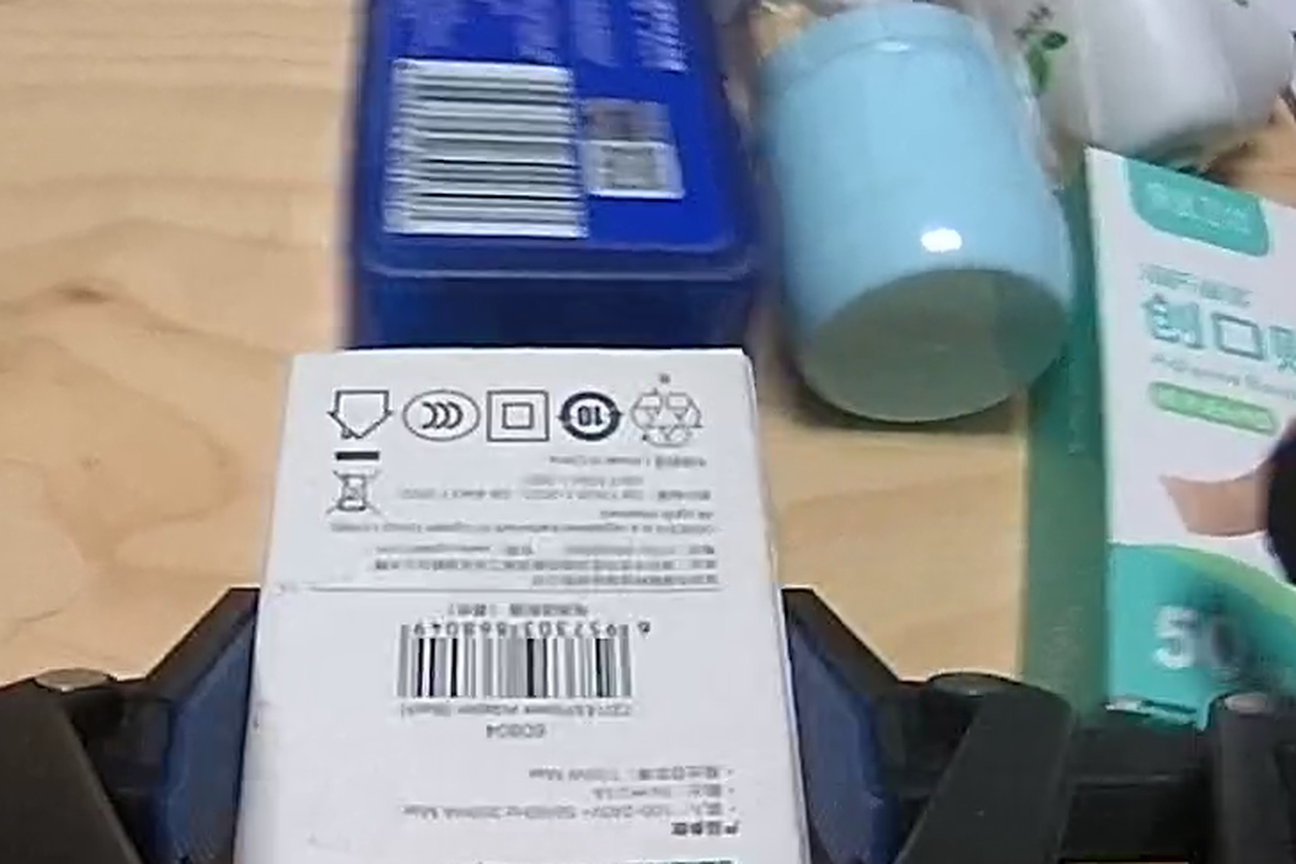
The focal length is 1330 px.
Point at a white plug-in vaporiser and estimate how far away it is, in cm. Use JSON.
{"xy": [1145, 38], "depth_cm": 18.5}
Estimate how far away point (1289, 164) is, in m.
0.22
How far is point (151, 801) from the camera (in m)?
0.10
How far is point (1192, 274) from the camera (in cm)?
17.0
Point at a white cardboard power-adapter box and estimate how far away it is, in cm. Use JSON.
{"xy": [524, 712], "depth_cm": 12.1}
